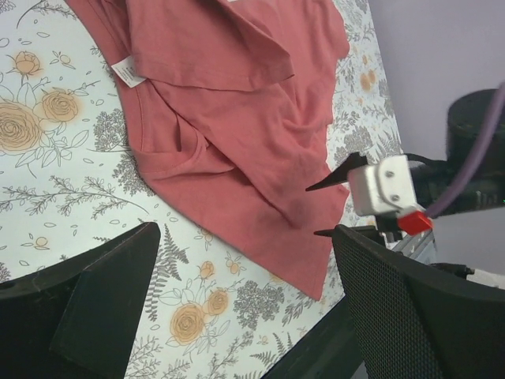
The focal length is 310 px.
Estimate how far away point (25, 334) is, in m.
0.061
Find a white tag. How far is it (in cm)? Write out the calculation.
Position in the image: (125, 70)
Edge pixels: (121, 61), (136, 85)
Span in pixels = √((136 − 121)² + (85 − 61)²) = 28 px
Real span ≈ 2.6 cm
Depth = focal length × real span / span in pixels = 310 × 2.6 / 28 = 28.8 cm
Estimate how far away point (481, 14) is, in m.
0.593
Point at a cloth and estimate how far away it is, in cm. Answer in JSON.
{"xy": [229, 116], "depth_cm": 35.8}
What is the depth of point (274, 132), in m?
0.396
